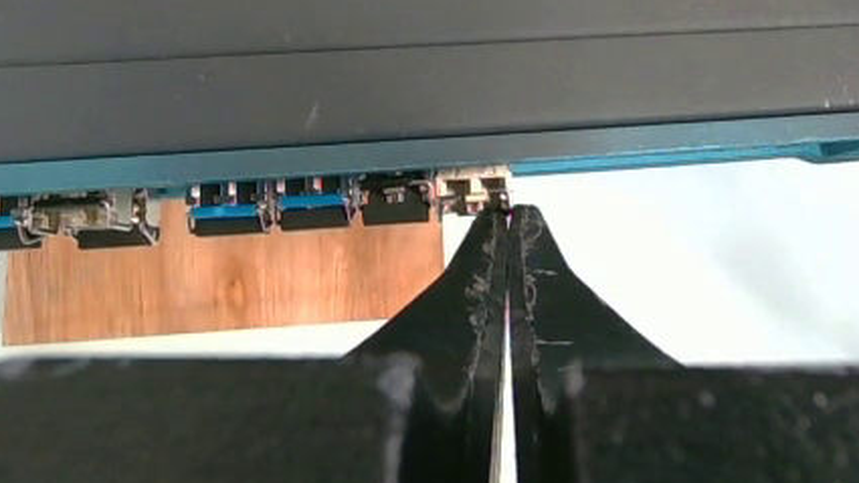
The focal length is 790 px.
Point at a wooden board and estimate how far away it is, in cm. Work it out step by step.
Location: (188, 283)
Endpoints: (8, 279), (442, 248)
Span in pixels = √((442 - 8)² + (279 - 248)²) = 435 px
Physical span ≈ 22.0 cm
Distance from the camera = focal length × physical span / span in pixels = 790 × 22.0 / 435 = 40.0 cm
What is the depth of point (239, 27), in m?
0.132
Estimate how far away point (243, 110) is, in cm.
12.9
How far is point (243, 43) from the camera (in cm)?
13.1
